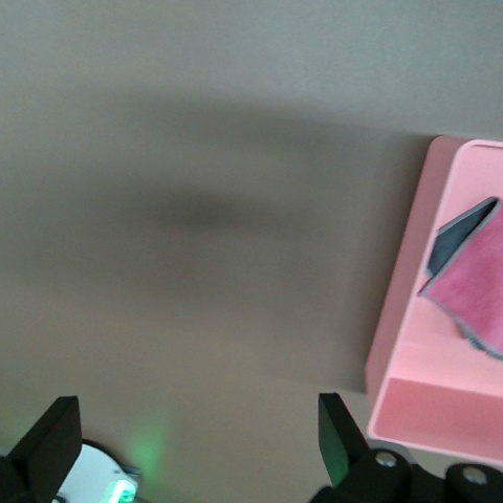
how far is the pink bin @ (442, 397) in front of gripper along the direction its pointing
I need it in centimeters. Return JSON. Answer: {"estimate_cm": 31.3}
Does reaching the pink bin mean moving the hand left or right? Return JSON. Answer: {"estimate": "right"}
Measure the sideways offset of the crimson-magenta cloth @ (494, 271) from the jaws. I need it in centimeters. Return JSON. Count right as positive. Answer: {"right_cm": 29.5}
